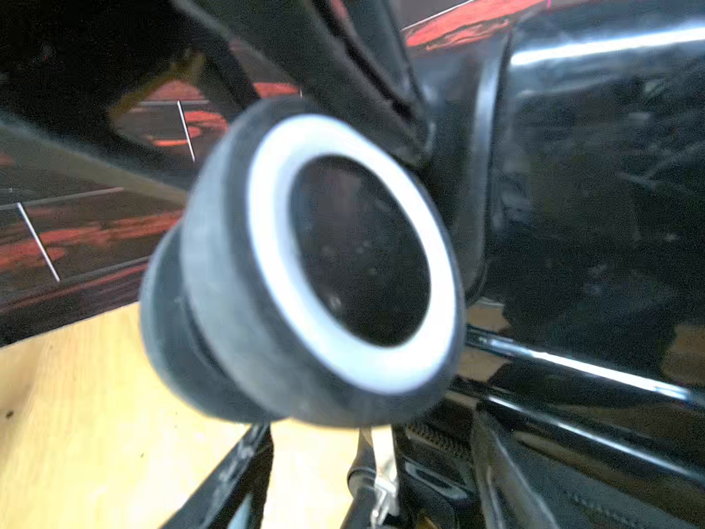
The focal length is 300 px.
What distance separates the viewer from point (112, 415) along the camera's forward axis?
278 millimetres

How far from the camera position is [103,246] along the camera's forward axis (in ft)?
1.549

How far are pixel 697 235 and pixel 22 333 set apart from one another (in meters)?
0.669

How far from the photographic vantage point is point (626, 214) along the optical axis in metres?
0.065

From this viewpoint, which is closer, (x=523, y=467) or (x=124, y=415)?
(x=523, y=467)

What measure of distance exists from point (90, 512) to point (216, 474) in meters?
0.221

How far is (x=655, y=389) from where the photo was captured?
0.232 feet

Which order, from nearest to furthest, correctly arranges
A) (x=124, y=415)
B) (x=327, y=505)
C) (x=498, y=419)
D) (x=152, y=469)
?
(x=498, y=419) < (x=327, y=505) < (x=152, y=469) < (x=124, y=415)

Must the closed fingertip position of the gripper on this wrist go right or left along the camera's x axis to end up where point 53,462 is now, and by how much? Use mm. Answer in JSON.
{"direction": "left", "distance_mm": 240}

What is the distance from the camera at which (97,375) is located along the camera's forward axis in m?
0.326

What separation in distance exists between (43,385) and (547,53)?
47.6 cm

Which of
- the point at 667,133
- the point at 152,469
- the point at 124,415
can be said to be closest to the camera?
the point at 667,133

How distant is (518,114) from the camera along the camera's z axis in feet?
0.229

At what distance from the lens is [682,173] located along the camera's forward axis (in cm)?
5.9

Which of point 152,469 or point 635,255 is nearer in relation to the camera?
point 635,255

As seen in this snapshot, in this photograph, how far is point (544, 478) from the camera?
0.064m

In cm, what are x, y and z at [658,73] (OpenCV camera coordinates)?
(6.2, -3.6, 5.7)

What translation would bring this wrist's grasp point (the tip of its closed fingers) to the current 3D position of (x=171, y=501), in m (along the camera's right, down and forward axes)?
(-0.128, 0.102, 0.113)

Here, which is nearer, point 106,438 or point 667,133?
point 667,133

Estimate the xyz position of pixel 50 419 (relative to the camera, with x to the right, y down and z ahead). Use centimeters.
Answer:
(-27.6, 13.2, 28.1)

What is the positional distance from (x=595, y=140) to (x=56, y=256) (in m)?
0.614

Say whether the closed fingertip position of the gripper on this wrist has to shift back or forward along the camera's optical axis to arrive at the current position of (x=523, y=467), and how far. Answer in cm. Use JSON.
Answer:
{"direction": "back", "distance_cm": 2.9}

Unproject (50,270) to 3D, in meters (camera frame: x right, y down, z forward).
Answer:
(-0.437, 0.008, 0.443)

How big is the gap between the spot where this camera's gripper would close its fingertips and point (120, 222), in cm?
54.4

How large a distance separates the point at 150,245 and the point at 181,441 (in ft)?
1.209

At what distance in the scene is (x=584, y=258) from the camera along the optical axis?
2.83 inches

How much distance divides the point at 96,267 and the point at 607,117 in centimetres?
61.3
